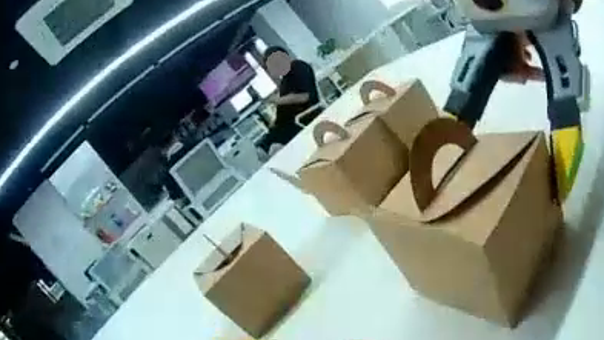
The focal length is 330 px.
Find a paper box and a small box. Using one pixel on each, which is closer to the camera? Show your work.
Paper box: at (477, 222), depth ≈ 14.7 cm
Small box: at (254, 279), depth ≈ 33.2 cm
Compare the depths: 14.7 < 33.2
Answer: paper box
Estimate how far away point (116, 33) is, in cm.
269.7
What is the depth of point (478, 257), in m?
0.143
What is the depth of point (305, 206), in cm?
56.5
